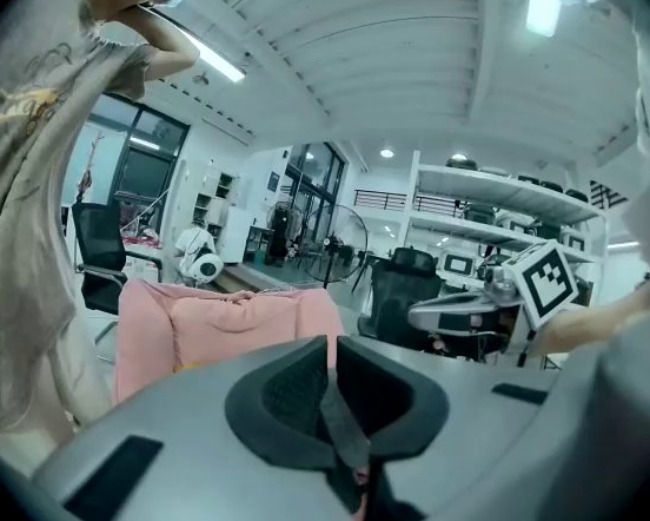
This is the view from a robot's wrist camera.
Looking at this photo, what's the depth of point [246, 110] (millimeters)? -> 2268 mm
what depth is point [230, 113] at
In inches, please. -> 93.9 in
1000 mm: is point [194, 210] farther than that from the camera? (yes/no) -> Yes
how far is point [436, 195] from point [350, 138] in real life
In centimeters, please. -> 152.1 cm
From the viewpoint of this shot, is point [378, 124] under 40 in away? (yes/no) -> No
